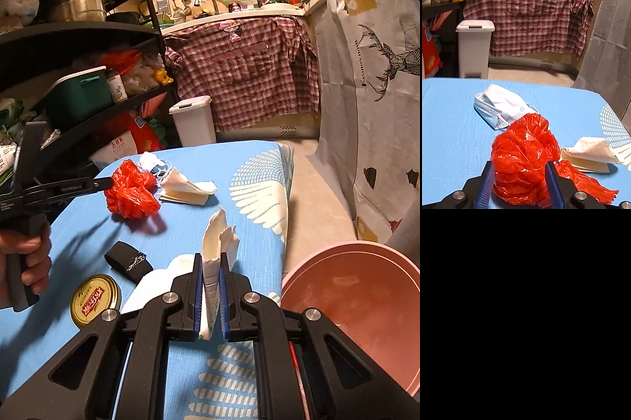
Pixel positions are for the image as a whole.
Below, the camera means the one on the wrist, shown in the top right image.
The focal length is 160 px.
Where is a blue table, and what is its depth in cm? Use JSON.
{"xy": [429, 152], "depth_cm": 18.0}
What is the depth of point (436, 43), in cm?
70.4
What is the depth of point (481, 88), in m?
0.30
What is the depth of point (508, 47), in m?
0.93
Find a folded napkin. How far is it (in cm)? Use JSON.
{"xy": [590, 155], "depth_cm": 18.4}
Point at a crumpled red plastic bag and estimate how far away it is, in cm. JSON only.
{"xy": [522, 160], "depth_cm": 13.4}
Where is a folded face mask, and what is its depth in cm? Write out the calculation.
Pixel: (499, 109)
Endpoints: (487, 123), (516, 93)
Size in pixels = √((516 - 487)² + (123 - 93)²) = 42 px
Actual size ≈ 6.2 cm
Distance from the camera = focal length × actual size / size in pixels = 160 × 6.2 / 42 = 23.6 cm
